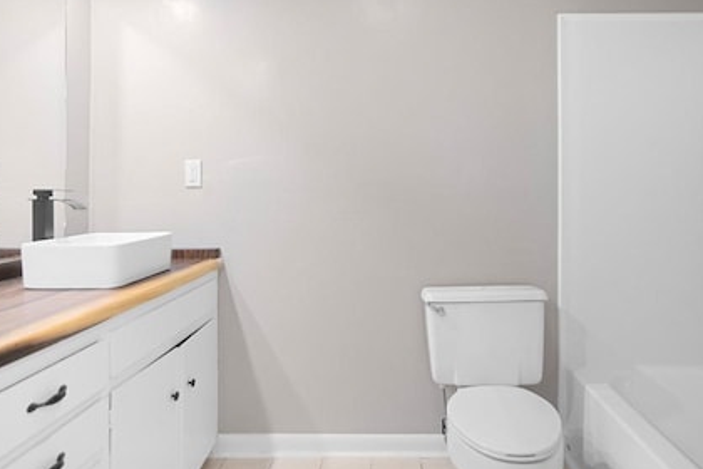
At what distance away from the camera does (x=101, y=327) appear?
4.30ft

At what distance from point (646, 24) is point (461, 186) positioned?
104 cm

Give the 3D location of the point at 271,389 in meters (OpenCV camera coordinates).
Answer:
(-0.34, 0.66, 2.23)

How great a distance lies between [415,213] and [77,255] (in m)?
1.24

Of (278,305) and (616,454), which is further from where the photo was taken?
(278,305)

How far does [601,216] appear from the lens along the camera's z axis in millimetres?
2087

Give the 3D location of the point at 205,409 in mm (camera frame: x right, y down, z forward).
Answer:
(-565, 676, 2041)

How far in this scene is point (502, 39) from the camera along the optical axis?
205 cm

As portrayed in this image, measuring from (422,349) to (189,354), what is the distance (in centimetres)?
93

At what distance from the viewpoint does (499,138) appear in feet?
6.83

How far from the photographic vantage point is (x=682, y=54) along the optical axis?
203cm

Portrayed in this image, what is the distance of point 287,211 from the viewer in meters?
2.17

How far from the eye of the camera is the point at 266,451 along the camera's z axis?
7.35ft

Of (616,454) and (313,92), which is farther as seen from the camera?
(313,92)

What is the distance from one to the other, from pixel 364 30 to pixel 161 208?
1152 mm

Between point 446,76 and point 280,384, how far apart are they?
1.49 meters

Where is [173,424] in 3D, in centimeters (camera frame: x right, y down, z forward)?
(-58, 62, 173)

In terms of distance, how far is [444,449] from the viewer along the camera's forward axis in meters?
2.20

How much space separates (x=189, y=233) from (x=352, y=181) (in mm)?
734

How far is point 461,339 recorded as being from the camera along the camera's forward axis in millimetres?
1952

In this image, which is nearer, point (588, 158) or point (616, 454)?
point (616, 454)
